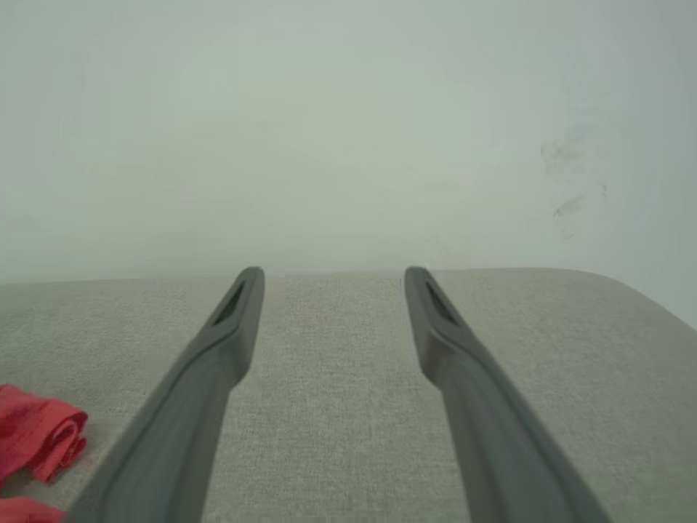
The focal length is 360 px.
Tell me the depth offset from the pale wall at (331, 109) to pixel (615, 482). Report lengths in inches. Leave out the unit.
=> -13
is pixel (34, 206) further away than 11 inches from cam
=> Yes.
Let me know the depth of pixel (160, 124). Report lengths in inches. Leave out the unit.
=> 21
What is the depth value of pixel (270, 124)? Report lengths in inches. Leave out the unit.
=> 21
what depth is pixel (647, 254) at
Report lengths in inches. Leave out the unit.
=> 25
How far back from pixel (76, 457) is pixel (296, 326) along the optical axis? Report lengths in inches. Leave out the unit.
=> 5
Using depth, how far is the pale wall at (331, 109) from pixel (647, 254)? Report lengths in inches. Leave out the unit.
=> 24
